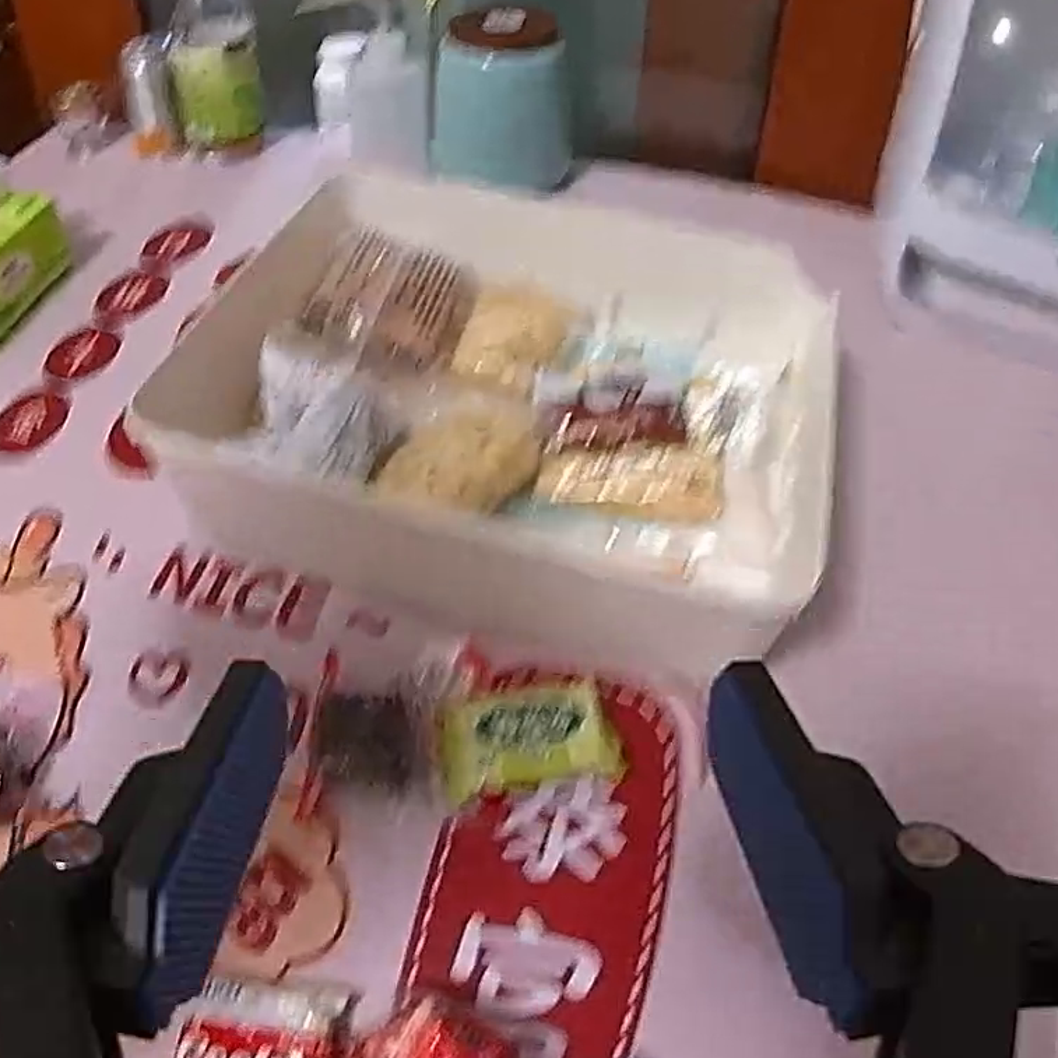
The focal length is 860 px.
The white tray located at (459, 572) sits 36.1 cm from the camera.
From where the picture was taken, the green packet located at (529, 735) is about 34.2 cm away.
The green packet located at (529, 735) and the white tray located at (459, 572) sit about 7.5 cm from each other.
